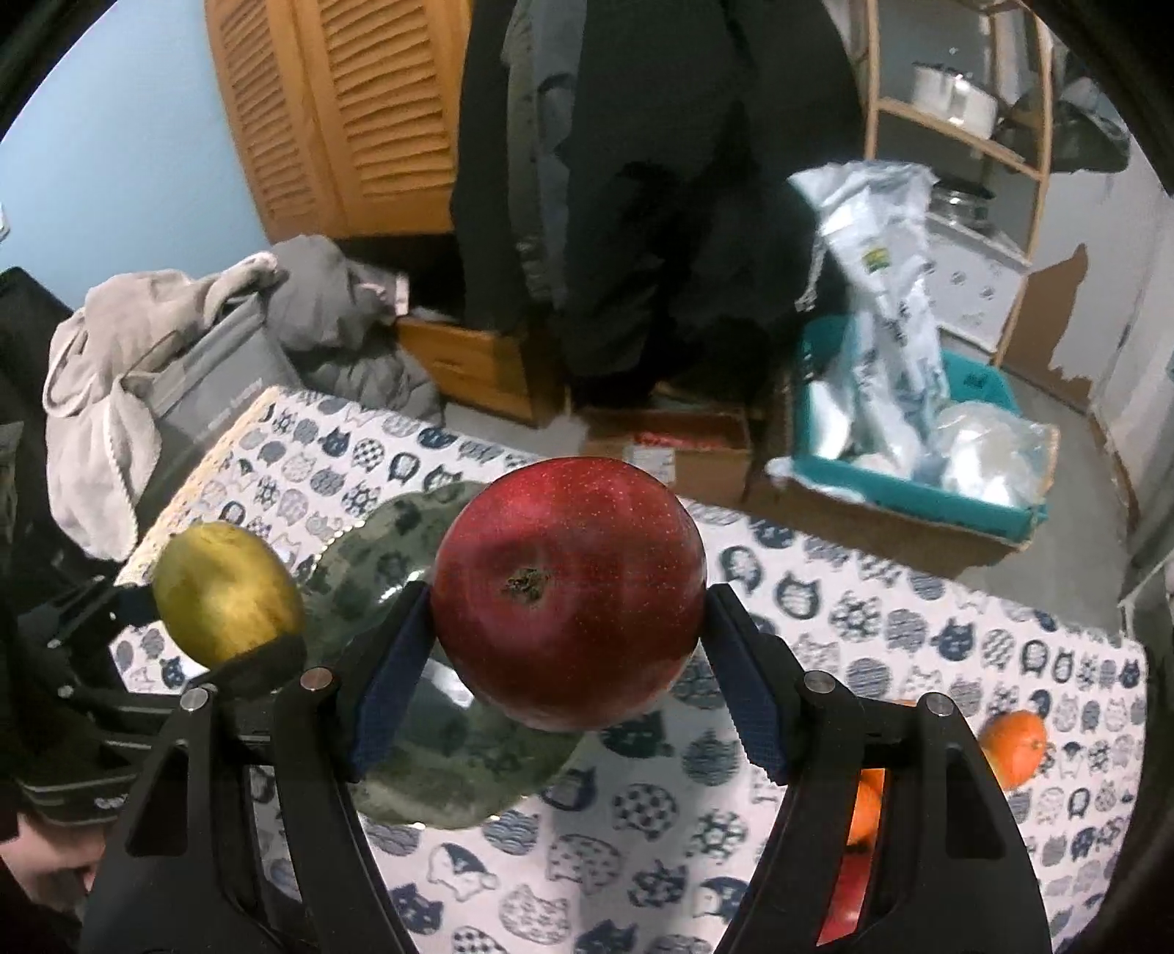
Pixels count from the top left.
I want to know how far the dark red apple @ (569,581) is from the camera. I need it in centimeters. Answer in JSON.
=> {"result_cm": 8.7}
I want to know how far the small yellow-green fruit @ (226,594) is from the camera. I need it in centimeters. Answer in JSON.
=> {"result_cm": 12.8}
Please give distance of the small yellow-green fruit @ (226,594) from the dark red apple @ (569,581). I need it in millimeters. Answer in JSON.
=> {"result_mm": 134}
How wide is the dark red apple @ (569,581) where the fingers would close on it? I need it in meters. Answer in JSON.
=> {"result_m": 0.062}
